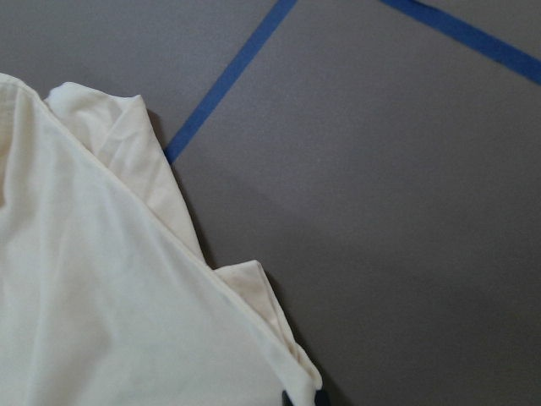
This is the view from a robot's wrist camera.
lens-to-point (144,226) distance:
209 millimetres
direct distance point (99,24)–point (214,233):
167 millimetres
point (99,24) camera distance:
260 millimetres
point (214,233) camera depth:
208 millimetres
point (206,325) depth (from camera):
192 millimetres
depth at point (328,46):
209 millimetres
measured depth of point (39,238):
233 millimetres
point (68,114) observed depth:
238 millimetres
